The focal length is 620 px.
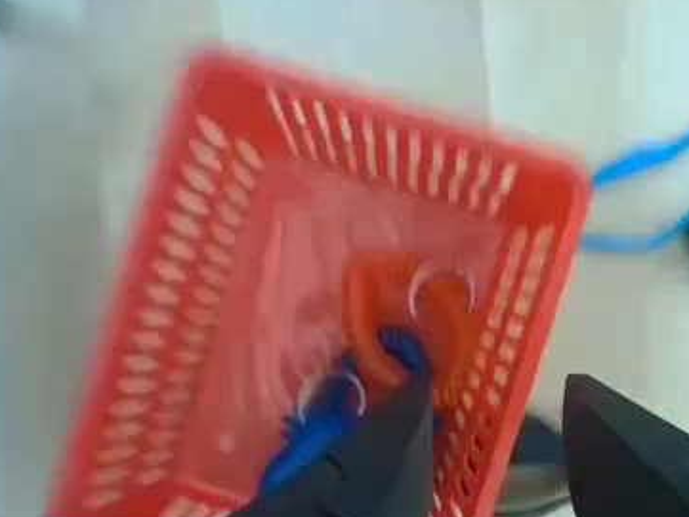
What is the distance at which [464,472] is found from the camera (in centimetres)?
17.3

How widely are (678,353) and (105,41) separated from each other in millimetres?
234

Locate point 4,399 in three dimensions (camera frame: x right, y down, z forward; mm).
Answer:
(-121, 51, 239)

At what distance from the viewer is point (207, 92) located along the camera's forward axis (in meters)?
0.180

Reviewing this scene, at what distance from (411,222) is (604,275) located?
0.071 metres

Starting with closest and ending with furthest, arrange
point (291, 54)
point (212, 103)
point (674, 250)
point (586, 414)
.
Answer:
point (586, 414) < point (212, 103) < point (674, 250) < point (291, 54)

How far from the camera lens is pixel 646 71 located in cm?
21.1

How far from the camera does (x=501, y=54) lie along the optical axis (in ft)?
0.719

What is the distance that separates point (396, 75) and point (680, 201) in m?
0.111

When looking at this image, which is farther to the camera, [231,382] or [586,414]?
[231,382]

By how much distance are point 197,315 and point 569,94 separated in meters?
0.150

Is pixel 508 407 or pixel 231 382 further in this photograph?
pixel 231 382

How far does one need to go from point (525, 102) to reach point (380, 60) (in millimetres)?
54

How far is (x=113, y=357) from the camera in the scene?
0.180 meters

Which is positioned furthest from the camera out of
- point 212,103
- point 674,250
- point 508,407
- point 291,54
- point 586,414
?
point 291,54

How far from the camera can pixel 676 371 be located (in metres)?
0.204

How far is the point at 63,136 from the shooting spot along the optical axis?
24.0 cm

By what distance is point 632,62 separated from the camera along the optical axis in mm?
212

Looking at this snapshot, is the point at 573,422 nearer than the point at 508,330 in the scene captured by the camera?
Yes

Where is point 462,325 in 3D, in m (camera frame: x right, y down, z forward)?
(0.041, 0.023, 0.206)

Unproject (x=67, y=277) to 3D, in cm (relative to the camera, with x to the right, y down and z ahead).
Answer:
(-9.7, 0.7, 23.8)

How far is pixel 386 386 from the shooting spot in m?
0.203

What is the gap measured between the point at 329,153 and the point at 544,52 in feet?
0.282
